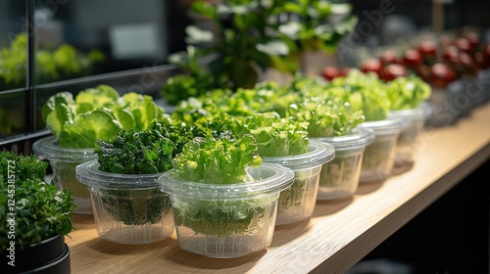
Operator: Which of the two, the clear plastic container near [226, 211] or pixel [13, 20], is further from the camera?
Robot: Looks like pixel [13, 20].
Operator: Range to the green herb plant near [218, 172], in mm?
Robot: About 984 millimetres from the camera.
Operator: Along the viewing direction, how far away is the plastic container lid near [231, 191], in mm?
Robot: Around 976 millimetres.
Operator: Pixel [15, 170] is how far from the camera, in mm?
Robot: I'd estimate 962 millimetres.
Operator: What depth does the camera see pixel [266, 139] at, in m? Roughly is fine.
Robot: The depth is 1.10 metres.
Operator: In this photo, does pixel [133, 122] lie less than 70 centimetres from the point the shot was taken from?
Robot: No
